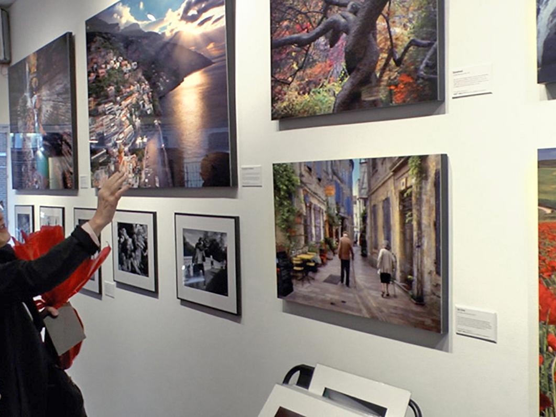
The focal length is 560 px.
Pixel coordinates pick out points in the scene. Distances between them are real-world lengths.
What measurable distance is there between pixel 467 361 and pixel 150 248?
6.37 feet

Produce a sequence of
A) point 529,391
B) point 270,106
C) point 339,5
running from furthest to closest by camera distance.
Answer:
1. point 270,106
2. point 339,5
3. point 529,391

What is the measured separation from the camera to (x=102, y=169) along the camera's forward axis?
137 inches

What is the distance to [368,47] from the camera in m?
1.87

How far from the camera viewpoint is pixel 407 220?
179cm

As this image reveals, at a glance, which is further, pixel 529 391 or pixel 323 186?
pixel 323 186

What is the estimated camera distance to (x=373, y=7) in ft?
6.10

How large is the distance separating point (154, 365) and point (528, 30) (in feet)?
8.41

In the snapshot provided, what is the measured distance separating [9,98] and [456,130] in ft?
14.3

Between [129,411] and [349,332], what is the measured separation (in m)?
2.01

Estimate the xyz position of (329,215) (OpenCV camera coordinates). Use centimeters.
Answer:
(19, 3, 206)

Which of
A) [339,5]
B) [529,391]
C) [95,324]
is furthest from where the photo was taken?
[95,324]

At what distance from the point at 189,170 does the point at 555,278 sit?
1.78 meters

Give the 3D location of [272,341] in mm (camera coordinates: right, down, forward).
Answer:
(-23, 569, 2377)

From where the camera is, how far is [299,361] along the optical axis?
2245 mm

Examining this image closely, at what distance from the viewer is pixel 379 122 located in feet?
6.23

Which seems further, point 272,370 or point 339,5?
point 272,370

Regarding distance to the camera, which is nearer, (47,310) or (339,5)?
(339,5)

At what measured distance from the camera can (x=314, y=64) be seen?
2056mm

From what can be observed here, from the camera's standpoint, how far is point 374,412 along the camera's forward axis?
6.04 ft

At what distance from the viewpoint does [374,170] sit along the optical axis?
6.19 feet

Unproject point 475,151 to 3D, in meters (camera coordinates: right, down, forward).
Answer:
(0.57, -0.17, 1.65)

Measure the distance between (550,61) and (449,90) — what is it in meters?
0.31
